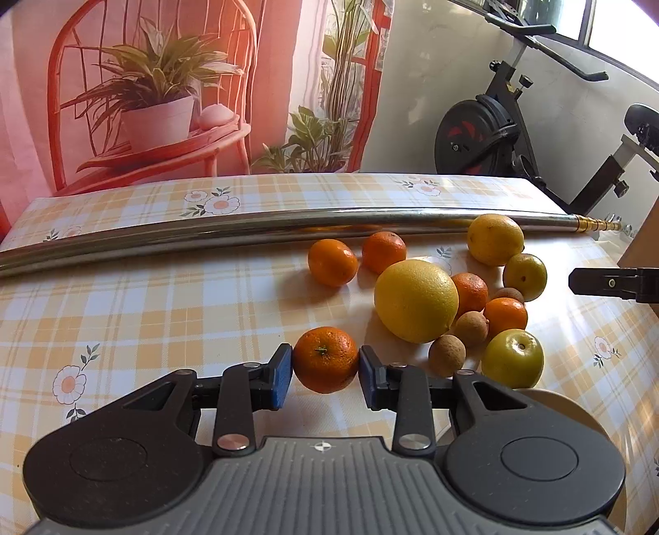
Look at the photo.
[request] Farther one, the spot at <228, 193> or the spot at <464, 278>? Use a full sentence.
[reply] Between the spot at <228, 193> and the spot at <464, 278>, the more distant from the lens is the spot at <228, 193>.
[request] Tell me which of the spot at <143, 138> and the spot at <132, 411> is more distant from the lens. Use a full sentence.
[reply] Of the two, the spot at <143, 138> and the spot at <132, 411>, the farther is the spot at <143, 138>.
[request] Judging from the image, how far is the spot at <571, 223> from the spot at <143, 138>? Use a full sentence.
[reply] The real-world distance between the spot at <571, 223> and the spot at <143, 138> is approximately 68.4 centimetres.
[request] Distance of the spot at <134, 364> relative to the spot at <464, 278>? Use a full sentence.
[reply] The straight-line distance between the spot at <464, 278> and the spot at <134, 364> is 23.6 centimetres.
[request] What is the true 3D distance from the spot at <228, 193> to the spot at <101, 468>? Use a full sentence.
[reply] The vector from the spot at <228, 193> to the spot at <101, 468> has a length of 30.3 centimetres.
